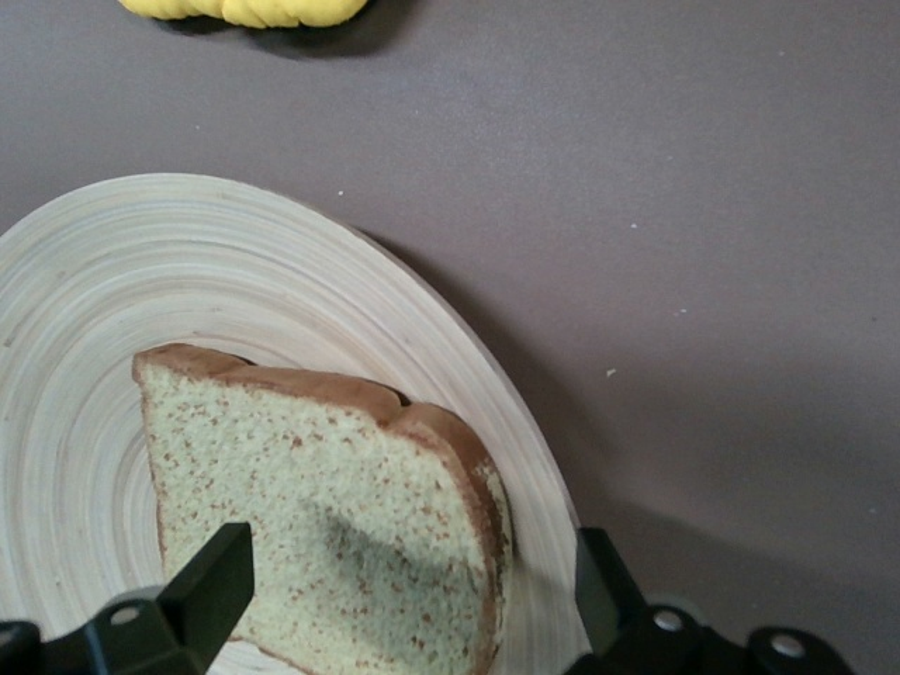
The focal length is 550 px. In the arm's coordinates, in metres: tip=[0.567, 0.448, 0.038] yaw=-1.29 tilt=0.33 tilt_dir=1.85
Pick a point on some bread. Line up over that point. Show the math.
Bread: at (370, 495)
Where the gripper would land: (418, 537)
Gap right in the picture ≈ -0.014 m
Gap up in the picture ≈ 0.012 m
Picture right, in the arm's axes = (cos(yaw), sin(yaw)) = (cos(-1.29), sin(-1.29)) = (0.277, -0.961)
Picture up, in the arm's axes = (-sin(yaw), cos(yaw)) = (0.961, 0.277)
Move = gap right * picture right + gap up * picture up = -0.014 * (0.277, -0.961) + 0.012 * (0.961, 0.277) = (0.008, 0.017) m
New position = tip + move = (0.567, 0.448) + (0.008, 0.017) = (0.575, 0.465) m
Length of the move = sqrt(0.008^2 + 0.017^2) = 0.019 m
Already lined up (within 0.02 m)? 0.019 < 0.02, so yes
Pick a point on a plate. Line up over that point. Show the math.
Plate: at (132, 263)
Where the gripper would land: (418, 537)
Gap right in the picture ≈ -0.111 m
Gap up in the picture ≈ 0.084 m
Picture right, in the arm's axes = (cos(yaw), sin(yaw)) = (cos(-1.29), sin(-1.29)) = (0.277, -0.961)
Picture up, in the arm's axes = (-sin(yaw), cos(yaw)) = (0.961, 0.277)
Move = gap right * picture right + gap up * picture up = -0.111 * (0.277, -0.961) + 0.084 * (0.961, 0.277) = (0.050, 0.130) m
New position = tip + move = (0.567, 0.448) + (0.050, 0.130) = (0.617, 0.578) m
Length of the move = sqrt(0.050^2 + 0.130^2) = 0.139 m
Already lined up (within 0.02 m)? 0.139 >= 0.02, so no
